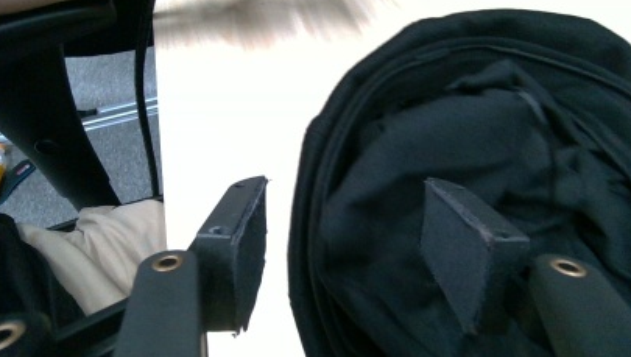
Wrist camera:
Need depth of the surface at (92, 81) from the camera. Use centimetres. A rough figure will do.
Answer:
Depth: 123 cm.
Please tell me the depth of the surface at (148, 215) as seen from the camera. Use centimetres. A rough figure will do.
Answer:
Around 33 cm.
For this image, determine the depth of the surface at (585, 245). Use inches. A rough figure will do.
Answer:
Looks like 7 in.
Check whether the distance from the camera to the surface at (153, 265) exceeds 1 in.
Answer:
yes
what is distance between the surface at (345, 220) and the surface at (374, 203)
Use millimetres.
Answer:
I get 15 mm.
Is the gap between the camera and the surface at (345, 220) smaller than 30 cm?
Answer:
yes
